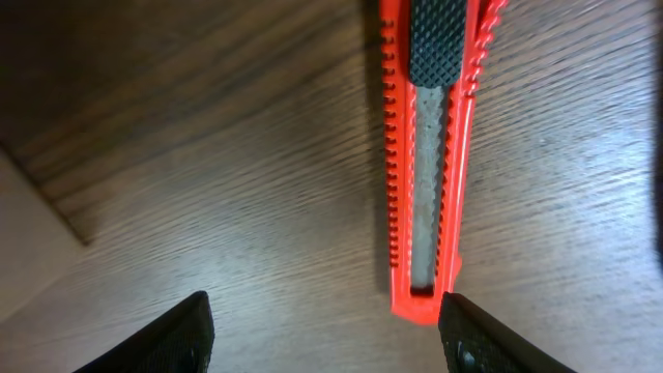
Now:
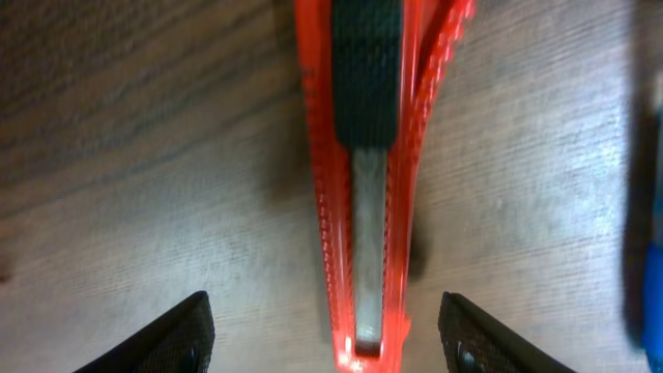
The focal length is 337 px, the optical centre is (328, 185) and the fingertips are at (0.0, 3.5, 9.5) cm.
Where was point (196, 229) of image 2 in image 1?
[267, 182]
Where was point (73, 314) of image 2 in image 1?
[144, 277]
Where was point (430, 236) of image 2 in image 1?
[480, 174]
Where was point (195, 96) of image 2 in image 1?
[282, 56]
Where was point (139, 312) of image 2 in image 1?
[205, 271]
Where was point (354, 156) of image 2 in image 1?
[421, 96]
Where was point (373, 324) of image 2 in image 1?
[428, 262]
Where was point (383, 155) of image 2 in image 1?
[446, 93]
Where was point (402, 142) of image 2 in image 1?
[463, 79]
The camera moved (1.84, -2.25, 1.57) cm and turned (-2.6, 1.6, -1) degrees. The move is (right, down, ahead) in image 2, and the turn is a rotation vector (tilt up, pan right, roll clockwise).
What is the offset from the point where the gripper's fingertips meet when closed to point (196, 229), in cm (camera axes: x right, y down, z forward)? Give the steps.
Match in image 1: (267, 182)
Lens distortion: small
Corrected for the turn = (267, 182) rotated by (2.6, -1.6, 1) degrees = (257, 165)
Disparity in y = 165 - 229 = -64 px
Pixels from centre = 165 - 185 = -20 px
Depth = (focal length * move down - pixels from centre * move ahead) / disparity = (337 * (-2.25) - (-20) * 1.57) / (-64) = (-758.25 - (-31.4)) / (-64) = -726.85 / (-64) = 11.4 cm
Right of the camera = (x - centre x) * depth / focal length = (196 - 328) * 11.4 / 337 = -4.5 cm
Down from the camera = (y - centre y) * depth / focal length = (229 - 185) * 11.4 / 337 = 1.5 cm
From the fingertips = (right, down, depth) - fingertips = (-4.5, 1.5, 11.4) - (0.0, 3.5, 9.5) = (-4.5, -2.0, 1.9) cm
Between the fingers? no
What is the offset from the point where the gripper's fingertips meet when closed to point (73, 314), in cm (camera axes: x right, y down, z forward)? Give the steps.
Match in image 1: (144, 277)
Lens distortion: small
Corrected for the turn = (144, 277) rotated by (2.6, -1.6, 1) degrees = (132, 259)
Disparity in x = 132 - 73 = 59 px
Pixels from centre = 132 - 328 = -196 px
Depth = (focal length * move right - pixels from centre * move ahead) / disparity = (337 * 1.84 - (-196) * 1.57) / 59 = (620.08 - (-307.72)) / 59 = 927.8 / 59 = 15.7 cm
Right of the camera: about -12.1 cm
Down from the camera: about 6.1 cm
From the fingertips = (right, down, depth) - fingertips = (-12.1, 6.1, 15.7) - (0.0, 3.5, 9.5) = (-12.1, 2.6, 6.2) cm
Between the fingers? no
